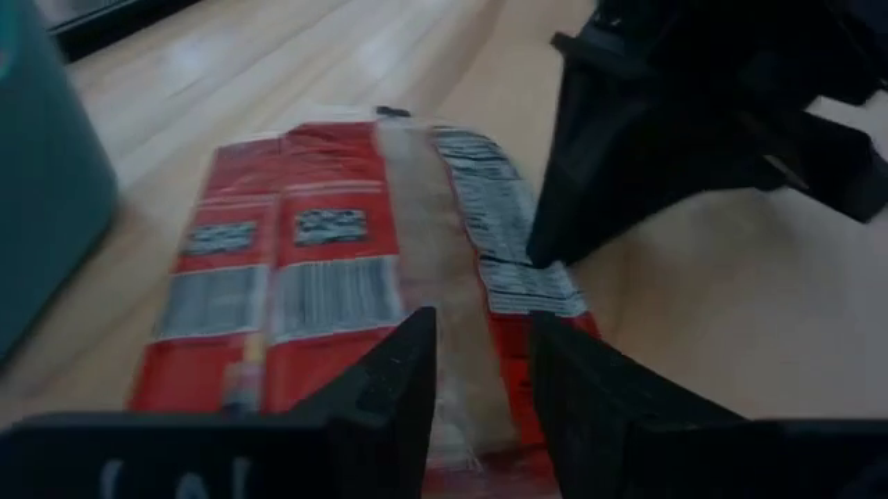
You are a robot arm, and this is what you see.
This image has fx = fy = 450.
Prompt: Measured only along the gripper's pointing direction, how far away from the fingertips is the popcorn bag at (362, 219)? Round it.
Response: Around 7 centimetres.

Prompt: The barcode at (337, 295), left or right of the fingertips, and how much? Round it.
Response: Left by 5 centimetres.

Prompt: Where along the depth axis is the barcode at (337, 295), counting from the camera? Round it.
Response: Around 15 centimetres.

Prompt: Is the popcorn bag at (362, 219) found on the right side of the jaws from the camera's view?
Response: Nope.

